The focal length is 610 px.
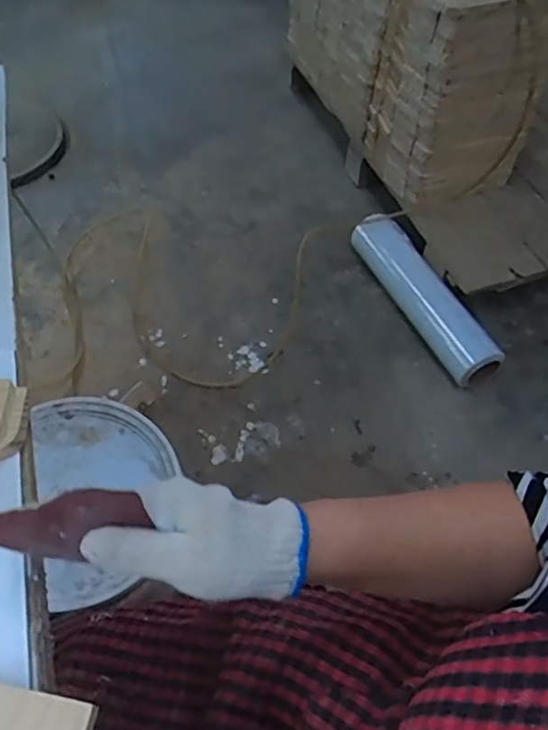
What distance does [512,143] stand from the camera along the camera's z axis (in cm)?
132.5

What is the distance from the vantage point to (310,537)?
13.80 inches

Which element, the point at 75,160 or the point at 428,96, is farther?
the point at 75,160

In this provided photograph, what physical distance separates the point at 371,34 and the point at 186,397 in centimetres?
90.4

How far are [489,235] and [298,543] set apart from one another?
1.22m

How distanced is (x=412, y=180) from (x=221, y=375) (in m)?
0.62

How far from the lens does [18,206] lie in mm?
1346

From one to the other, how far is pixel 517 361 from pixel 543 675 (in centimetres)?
115.0

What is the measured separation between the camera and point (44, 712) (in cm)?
32.4

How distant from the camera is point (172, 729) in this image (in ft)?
1.56

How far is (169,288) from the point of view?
1401 millimetres

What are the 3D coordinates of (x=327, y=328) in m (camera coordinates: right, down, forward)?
(0.115, -0.080, 1.340)

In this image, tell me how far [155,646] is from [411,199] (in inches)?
45.51

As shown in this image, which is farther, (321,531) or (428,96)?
(428,96)

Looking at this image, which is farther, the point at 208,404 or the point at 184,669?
the point at 208,404

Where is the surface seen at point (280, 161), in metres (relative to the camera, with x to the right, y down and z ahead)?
(0.017, -0.556, 1.662)

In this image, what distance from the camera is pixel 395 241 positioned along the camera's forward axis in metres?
1.39

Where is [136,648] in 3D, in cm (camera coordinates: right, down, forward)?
(-11.5, 23.6, 51.0)

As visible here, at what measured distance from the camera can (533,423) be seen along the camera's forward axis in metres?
1.23

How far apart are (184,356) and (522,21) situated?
914 millimetres

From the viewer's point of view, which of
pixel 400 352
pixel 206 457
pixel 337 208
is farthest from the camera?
pixel 337 208

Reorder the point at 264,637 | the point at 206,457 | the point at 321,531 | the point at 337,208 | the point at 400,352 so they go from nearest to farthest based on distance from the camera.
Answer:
the point at 321,531
the point at 264,637
the point at 206,457
the point at 400,352
the point at 337,208

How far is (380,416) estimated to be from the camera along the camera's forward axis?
4.044ft
